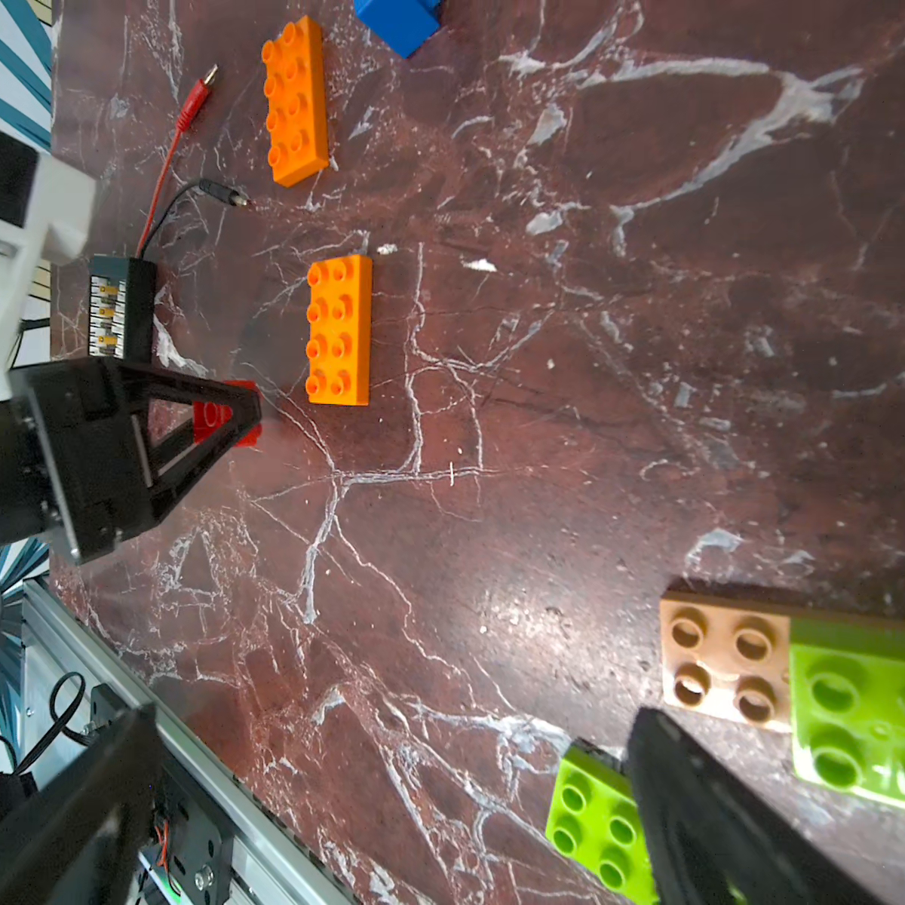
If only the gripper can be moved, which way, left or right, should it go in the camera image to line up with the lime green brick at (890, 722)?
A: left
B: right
B
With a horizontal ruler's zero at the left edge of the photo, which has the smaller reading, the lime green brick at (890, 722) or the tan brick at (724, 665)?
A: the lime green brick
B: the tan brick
B
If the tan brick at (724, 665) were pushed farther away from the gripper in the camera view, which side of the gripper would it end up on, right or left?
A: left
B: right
B
